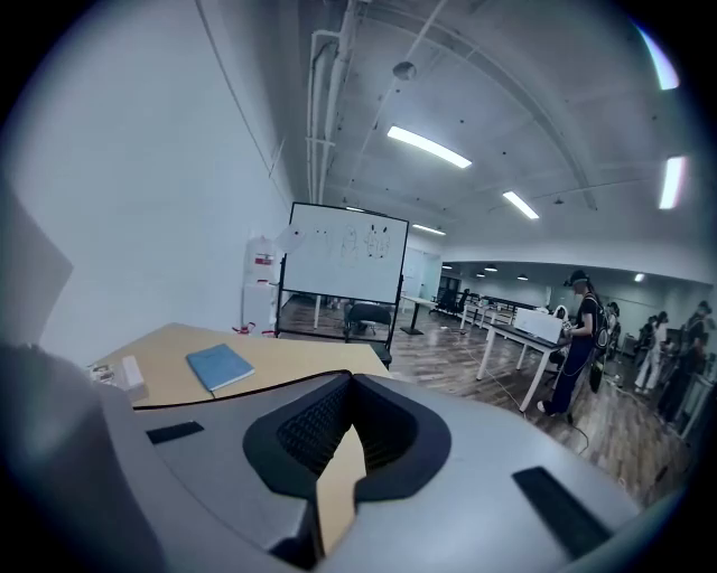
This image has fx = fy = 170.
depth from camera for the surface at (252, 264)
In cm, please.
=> 147.5 centimeters
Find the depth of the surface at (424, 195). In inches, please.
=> 162.9 inches
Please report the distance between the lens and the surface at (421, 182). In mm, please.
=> 3585 millimeters
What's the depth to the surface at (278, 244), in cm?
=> 151.2 centimeters
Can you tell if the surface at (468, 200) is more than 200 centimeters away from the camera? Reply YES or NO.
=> YES
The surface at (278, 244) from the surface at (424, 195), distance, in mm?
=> 4358 millimeters
